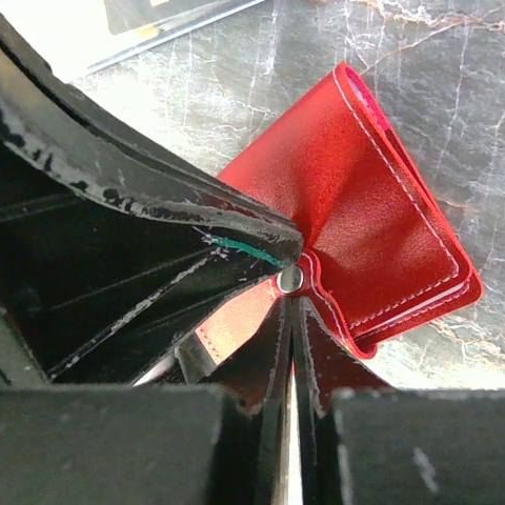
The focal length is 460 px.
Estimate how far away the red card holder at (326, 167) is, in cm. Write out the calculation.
Real size ≈ 7.6 cm
Edge pixels: (284, 115), (411, 328)
Size in the image = sqrt((411 - 284)^2 + (328 - 115)^2) = 248 px
Depth = focal length * real size / size in the image = 460 * 7.6 / 248 = 14.1 cm
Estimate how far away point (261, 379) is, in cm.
8.2
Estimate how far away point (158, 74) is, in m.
0.179
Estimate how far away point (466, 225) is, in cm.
13.5
